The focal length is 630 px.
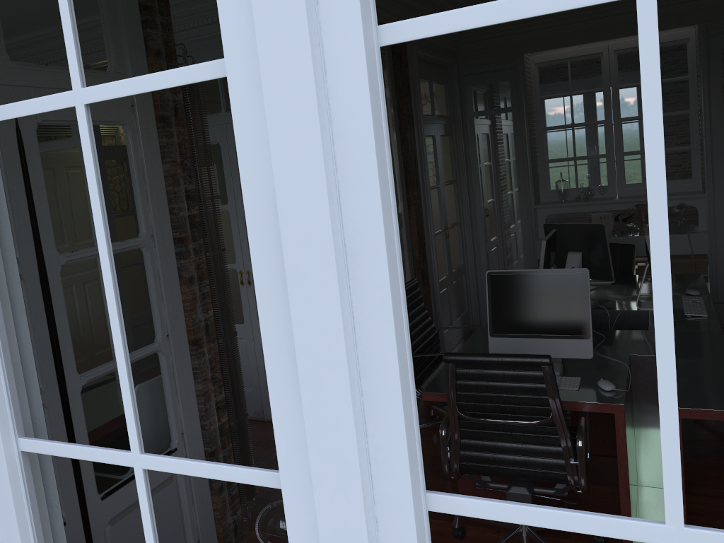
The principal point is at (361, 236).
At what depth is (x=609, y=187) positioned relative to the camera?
6.14 metres

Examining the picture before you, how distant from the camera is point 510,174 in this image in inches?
335

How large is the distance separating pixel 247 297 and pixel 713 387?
2.99m

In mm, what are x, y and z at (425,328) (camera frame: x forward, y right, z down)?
(3996, 404, 587)

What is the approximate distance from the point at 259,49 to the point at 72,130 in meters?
1.78

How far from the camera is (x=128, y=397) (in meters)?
0.94

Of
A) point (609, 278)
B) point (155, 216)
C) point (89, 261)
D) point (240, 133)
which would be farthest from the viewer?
point (609, 278)

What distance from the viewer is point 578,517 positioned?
678 millimetres

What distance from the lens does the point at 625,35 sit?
18.3 feet

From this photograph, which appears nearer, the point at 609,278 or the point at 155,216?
the point at 155,216

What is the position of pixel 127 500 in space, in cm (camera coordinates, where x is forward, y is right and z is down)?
(235, -88, 99)

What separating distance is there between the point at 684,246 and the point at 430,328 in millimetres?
2970

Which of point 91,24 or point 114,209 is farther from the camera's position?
point 91,24

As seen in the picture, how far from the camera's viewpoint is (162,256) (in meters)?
2.57

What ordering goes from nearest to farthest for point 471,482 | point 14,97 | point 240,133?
point 240,133, point 14,97, point 471,482

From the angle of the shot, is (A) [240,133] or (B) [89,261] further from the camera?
(B) [89,261]

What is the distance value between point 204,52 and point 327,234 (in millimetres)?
3983

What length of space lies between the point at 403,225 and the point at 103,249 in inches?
158

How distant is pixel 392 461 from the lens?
738mm

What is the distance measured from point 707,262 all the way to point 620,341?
2.87 meters

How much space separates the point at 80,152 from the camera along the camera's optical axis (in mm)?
2254

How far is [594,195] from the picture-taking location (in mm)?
6201

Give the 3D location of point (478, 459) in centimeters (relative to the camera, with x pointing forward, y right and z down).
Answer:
(264, 49, 94)
